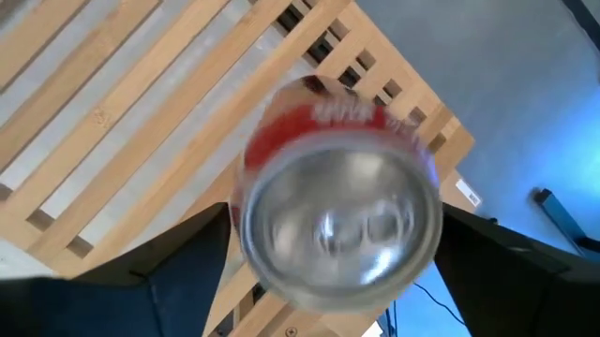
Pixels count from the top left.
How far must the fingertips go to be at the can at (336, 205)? Roughly 22 mm.
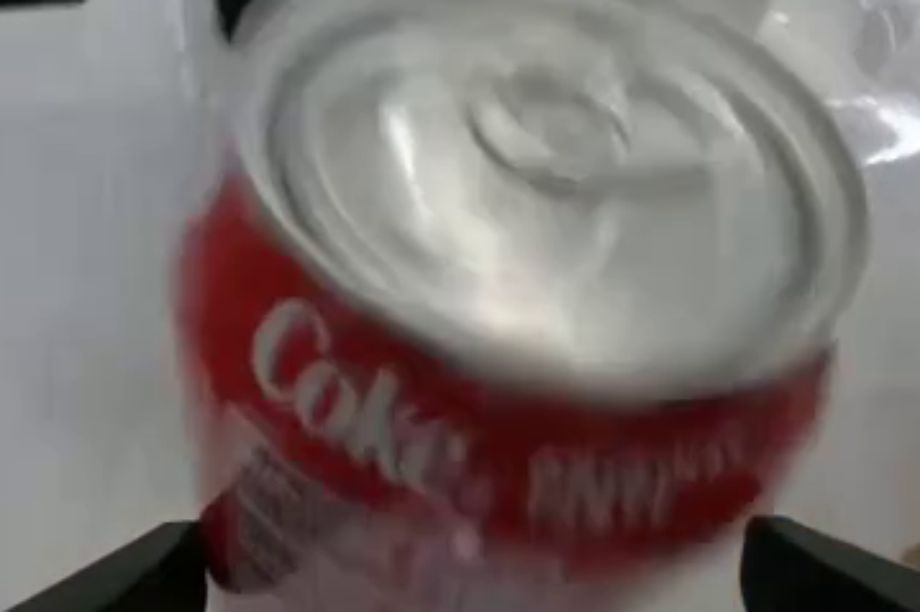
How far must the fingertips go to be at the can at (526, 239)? Roughly 57 mm.
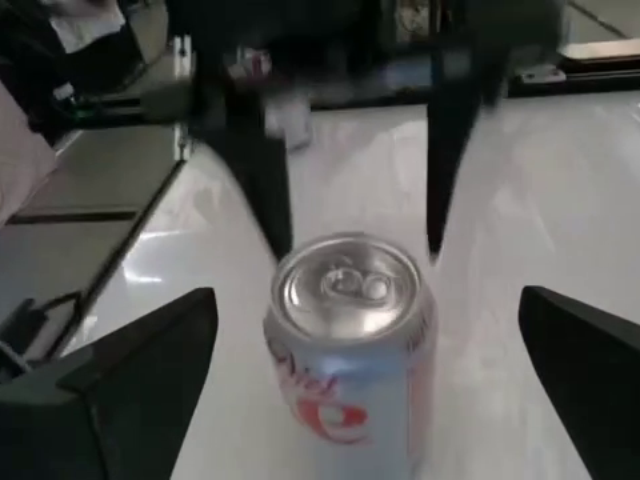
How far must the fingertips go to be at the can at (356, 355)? Roughly 22 mm.
